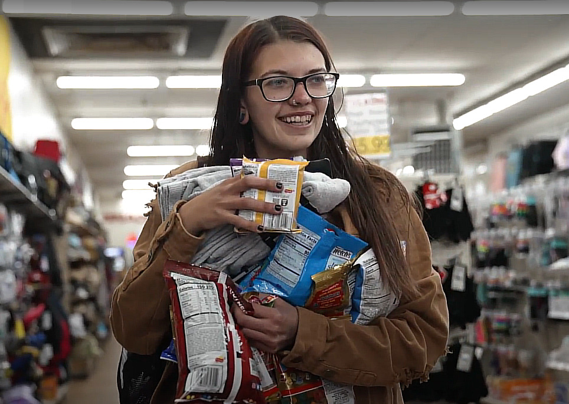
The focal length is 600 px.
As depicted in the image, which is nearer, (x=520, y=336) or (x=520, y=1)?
(x=520, y=1)

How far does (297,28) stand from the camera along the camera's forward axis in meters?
1.23

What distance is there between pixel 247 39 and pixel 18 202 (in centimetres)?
400

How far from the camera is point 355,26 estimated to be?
5.95m

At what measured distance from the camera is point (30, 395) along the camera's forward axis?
4012mm

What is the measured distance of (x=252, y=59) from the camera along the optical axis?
4.02 ft

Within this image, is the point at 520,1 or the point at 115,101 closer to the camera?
the point at 520,1

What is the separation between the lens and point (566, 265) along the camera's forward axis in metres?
4.85

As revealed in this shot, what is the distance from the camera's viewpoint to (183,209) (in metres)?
1.06

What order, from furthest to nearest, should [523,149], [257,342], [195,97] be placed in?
[195,97] → [523,149] → [257,342]

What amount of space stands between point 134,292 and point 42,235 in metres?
4.95

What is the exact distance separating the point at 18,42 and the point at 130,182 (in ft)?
32.5

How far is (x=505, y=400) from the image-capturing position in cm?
561

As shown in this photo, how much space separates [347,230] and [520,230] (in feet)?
17.0

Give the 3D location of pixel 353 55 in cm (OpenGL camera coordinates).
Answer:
(78, 166, -683)

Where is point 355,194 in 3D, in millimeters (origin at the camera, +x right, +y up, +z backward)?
(138, 15, -1186)

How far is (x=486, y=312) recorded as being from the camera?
6336mm

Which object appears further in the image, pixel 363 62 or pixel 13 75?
pixel 363 62

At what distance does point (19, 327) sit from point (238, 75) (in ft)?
11.2

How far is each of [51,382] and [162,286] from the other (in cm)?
490

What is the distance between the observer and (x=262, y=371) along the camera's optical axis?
3.33 ft

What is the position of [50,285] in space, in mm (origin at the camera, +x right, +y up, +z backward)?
(-2083, -746, -5379)

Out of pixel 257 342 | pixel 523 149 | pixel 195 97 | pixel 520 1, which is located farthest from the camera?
pixel 195 97
